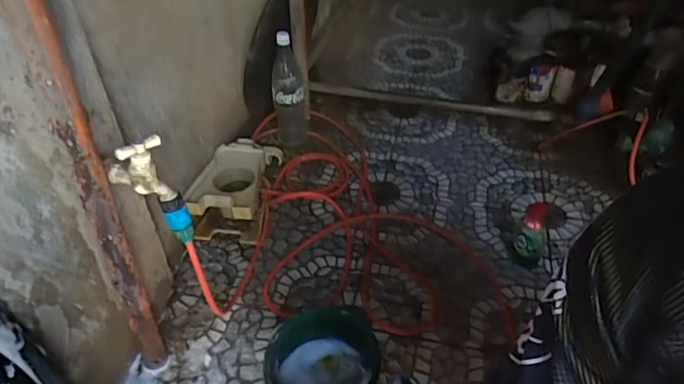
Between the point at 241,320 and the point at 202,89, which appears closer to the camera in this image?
the point at 241,320

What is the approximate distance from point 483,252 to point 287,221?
45.8 centimetres

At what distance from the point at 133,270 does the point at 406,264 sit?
0.562 meters

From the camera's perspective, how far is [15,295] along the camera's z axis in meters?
0.610

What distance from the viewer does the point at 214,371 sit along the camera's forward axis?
2.919 ft

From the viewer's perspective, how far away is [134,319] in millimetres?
784

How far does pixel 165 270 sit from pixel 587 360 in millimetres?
845

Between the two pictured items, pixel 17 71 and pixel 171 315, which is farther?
pixel 171 315

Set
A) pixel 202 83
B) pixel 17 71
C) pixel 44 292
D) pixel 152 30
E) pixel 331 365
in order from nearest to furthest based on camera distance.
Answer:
1. pixel 17 71
2. pixel 44 292
3. pixel 331 365
4. pixel 152 30
5. pixel 202 83

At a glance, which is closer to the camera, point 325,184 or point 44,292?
point 44,292

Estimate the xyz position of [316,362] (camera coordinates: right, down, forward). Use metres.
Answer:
(-0.041, 0.278, 0.796)

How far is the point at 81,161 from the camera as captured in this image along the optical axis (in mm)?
601

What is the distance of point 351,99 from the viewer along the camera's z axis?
1.554 metres

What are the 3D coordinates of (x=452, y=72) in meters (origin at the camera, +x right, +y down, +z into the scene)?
(0.386, -0.418, 1.716)

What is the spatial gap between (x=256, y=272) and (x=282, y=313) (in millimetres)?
118

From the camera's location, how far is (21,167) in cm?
59.2

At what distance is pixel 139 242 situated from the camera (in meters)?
0.880

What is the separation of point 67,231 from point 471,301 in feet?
2.433

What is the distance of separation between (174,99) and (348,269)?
1.658 feet

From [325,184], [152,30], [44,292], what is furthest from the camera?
[325,184]

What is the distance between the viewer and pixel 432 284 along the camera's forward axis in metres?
1.030

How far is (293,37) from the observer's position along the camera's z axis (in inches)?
49.36

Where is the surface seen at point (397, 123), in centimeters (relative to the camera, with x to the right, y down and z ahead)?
(16.7, -20.6, 146.5)
